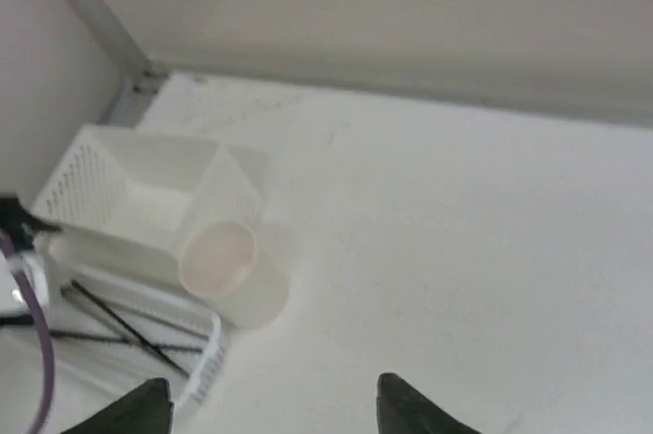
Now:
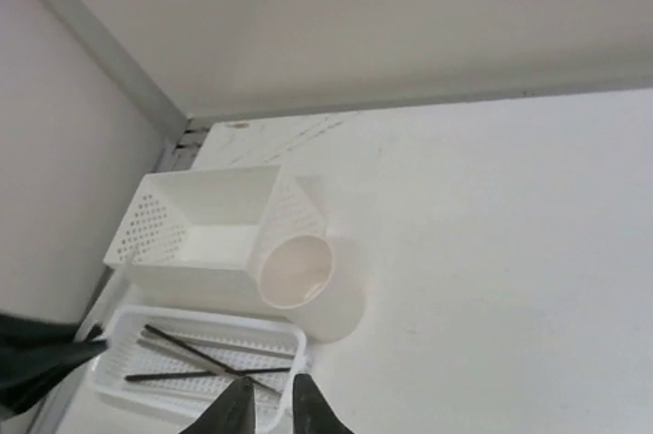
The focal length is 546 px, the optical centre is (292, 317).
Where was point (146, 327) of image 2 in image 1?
[70, 282]
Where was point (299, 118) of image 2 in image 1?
[258, 85]
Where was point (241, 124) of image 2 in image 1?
[200, 78]
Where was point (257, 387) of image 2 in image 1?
[169, 366]
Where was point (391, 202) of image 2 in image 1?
[331, 194]
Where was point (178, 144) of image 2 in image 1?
[135, 86]
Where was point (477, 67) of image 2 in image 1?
[441, 67]
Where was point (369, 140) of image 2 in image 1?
[322, 123]
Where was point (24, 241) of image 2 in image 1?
out of view
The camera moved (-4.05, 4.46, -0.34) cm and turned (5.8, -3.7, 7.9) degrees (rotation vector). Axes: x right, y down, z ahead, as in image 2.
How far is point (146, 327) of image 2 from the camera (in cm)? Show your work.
Match in image 1: (70, 282)
Lens distortion: small
Without the rotation = (70, 282) rotated by (-5.8, 3.7, -7.9) degrees = (111, 365)
Shift in y = 365 - 327 = 38 px
Pixels from centre = 365 - 317 = 48 px
Depth = (focal length * move down - pixels from centre * move ahead) / shift = (546 * 4.46 - 48 * (-0.34)) / 38 = (2435.16 - (-16.32)) / 38 = 2451.48 / 38 = 64.5 cm
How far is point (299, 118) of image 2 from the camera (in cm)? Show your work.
Match in image 1: (258, 85)
Lens distortion: small
Without the rotation = (258, 85) rotated by (-5.8, 3.7, -7.9) degrees = (267, 152)
Shift in y = 152 - 118 = 34 px
Pixels from centre = 152 - 317 = -165 px
Depth = (focal length * move down - pixels from centre * move ahead) / shift = (546 * 4.46 - (-165) * (-0.34)) / 34 = (2435.16 - 56.1) / 34 = 2379.06 / 34 = 70.0 cm
